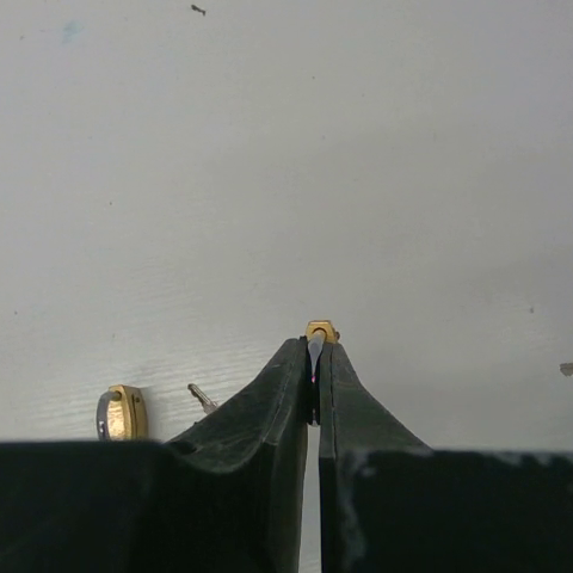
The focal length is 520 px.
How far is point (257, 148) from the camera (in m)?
0.334
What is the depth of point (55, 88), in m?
0.330
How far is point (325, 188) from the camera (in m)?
0.333
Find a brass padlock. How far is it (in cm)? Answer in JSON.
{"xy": [122, 420], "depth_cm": 26.1}
